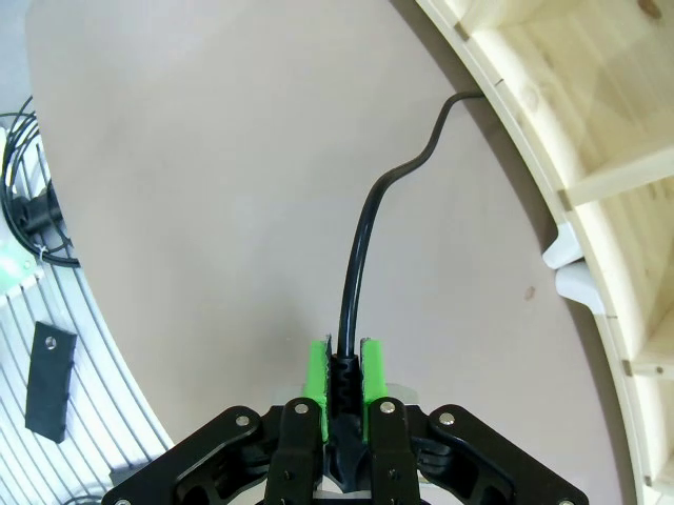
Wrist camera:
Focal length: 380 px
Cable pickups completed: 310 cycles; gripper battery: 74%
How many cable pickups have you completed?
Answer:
310 cycles
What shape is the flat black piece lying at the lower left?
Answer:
Rectangular
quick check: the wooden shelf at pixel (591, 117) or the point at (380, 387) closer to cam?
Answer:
the point at (380, 387)
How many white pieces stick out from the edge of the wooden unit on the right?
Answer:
Two
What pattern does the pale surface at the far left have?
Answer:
Parallel lines or grooves
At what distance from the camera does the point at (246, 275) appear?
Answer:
30.1cm
